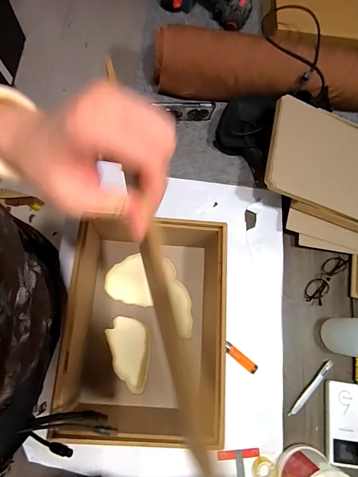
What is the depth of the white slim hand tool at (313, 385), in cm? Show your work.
Edge pixels: (332, 361), (290, 416)
True size across the line of sight ≈ 15.0 cm
Size in the image = √((332 − 290)² + (416 − 361)²) = 69 px
Focal length ≈ 290 px
Depth = focal length × true size ÷ size in the image = 290 × 15.0 ÷ 69 = 63.0 cm
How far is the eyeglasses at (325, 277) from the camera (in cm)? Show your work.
Edge pixels: (339, 256), (309, 302)
True size across the line of sight ≈ 13.2 cm
Size in the image = √((339 − 309)² + (302 − 256)²) = 55 px
Depth = focal length × true size ÷ size in the image = 290 × 13.2 ÷ 55 = 69.6 cm
